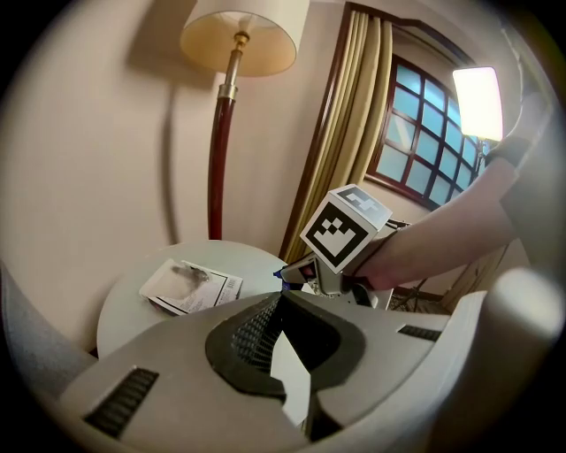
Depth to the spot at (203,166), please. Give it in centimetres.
About 70.0 cm
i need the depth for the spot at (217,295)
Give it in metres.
About 0.223 m
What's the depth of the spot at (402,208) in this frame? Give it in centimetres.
About 82.5 cm
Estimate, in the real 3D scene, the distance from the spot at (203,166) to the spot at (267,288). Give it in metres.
About 0.764 m
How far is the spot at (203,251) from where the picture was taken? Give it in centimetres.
About 35.9 cm
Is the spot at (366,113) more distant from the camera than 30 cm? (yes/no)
Yes
